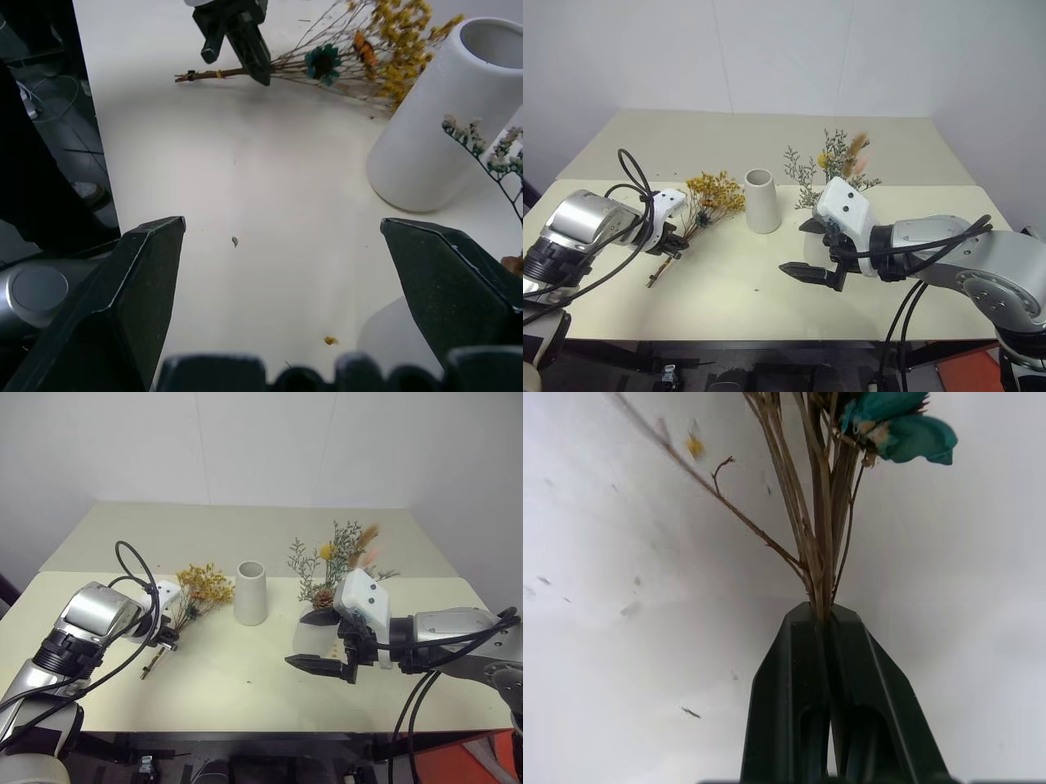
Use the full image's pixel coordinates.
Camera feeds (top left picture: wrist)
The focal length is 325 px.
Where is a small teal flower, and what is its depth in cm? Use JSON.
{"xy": [324, 59], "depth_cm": 32.8}
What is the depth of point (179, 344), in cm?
22.7
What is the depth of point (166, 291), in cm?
8.3
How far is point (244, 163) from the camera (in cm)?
31.5
